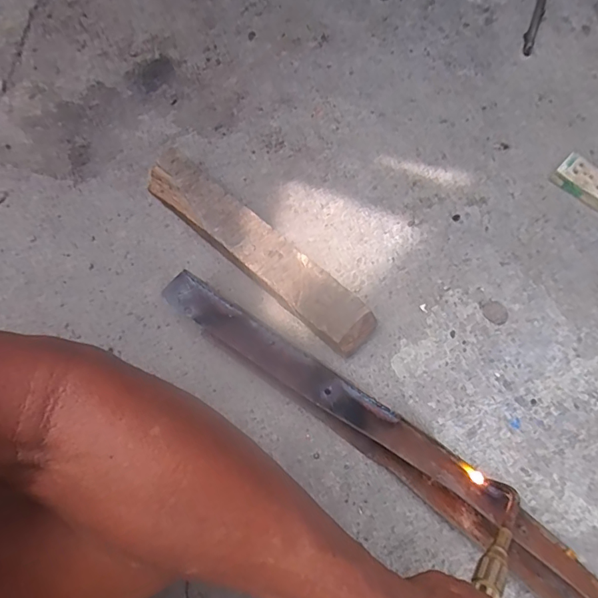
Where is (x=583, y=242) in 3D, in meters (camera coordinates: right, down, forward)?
(0.421, -0.081, 0.688)

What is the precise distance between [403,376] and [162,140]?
531 millimetres

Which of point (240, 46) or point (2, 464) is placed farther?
point (240, 46)

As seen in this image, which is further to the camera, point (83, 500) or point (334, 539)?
point (334, 539)

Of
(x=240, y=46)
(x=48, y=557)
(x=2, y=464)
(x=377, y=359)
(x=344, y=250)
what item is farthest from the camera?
(x=240, y=46)

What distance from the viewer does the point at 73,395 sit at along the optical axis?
18.7 centimetres

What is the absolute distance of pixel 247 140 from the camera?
0.740m

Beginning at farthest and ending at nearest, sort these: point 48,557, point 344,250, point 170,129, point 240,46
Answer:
point 240,46 → point 170,129 → point 344,250 → point 48,557

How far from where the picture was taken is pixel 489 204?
710 mm

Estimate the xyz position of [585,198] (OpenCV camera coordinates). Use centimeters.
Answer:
(43.1, -14.8, 70.6)

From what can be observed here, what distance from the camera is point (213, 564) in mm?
201

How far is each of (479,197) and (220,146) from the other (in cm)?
41.5

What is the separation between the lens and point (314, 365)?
1.840ft

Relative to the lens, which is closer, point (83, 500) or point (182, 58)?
point (83, 500)

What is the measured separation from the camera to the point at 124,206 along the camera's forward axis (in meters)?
0.684

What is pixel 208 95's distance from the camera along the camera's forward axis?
0.775 meters

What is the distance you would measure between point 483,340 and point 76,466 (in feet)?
1.856

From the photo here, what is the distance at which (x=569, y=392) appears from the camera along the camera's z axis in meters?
0.599

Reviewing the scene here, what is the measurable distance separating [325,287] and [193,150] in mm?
327

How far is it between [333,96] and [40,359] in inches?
28.28

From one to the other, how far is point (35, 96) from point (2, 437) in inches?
29.73

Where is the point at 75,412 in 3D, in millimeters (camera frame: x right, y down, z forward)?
(-96, 49, 184)

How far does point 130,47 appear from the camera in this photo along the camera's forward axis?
799mm
